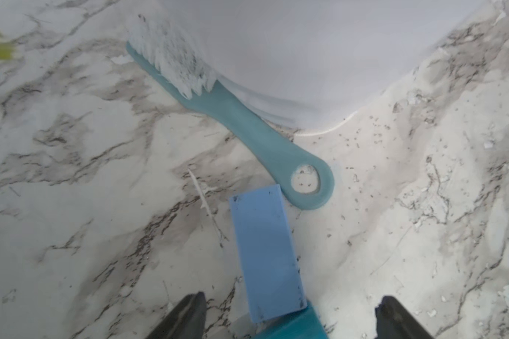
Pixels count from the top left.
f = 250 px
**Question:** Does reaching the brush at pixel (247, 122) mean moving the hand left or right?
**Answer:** Left

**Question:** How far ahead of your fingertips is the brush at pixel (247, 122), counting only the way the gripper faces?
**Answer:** Approximately 0.086m

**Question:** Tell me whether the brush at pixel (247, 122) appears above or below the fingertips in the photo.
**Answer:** Above

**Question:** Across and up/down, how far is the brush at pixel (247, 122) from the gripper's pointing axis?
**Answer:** 0.024m left, then 0.040m up

